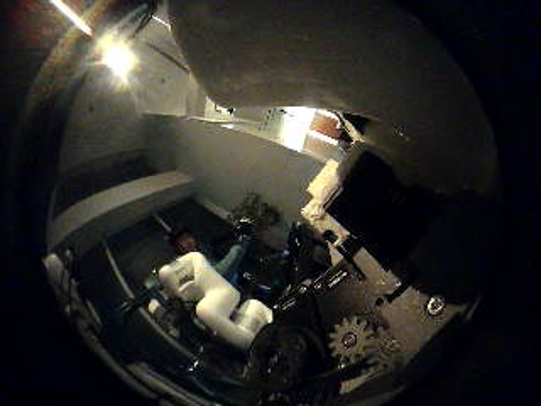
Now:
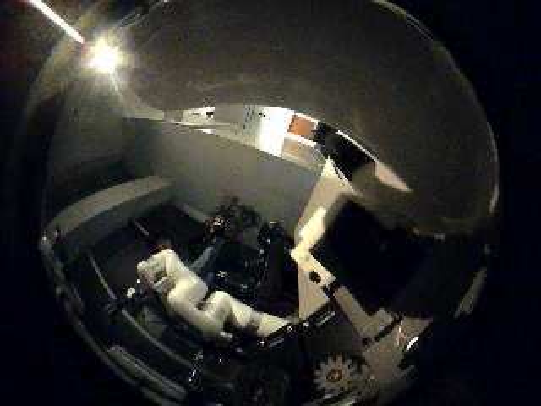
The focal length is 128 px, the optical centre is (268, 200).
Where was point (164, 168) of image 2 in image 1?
[185, 163]
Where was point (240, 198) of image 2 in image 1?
[263, 195]
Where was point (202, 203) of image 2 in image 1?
[224, 200]
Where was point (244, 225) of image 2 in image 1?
[268, 223]
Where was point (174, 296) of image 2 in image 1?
[205, 309]
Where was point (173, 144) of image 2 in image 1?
[194, 140]
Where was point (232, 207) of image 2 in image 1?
[255, 204]
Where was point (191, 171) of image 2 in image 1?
[213, 167]
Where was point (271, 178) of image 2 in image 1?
[295, 175]
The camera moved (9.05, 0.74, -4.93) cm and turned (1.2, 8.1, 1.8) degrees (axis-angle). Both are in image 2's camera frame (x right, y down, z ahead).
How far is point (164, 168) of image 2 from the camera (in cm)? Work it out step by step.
Same point in image 1: (185, 163)
Lens distortion: too large to triangulate
Estimated depth: about 269.9 cm
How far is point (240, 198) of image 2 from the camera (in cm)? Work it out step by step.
Same point in image 1: (263, 195)
Lens distortion: small
Corrected for the turn = (263, 195) rotated by (-1.2, -8.1, -1.8) degrees = (245, 198)
Shift in x = 245 - 240 = 5 px, too small to triangulate
Estimated depth: about 241.5 cm
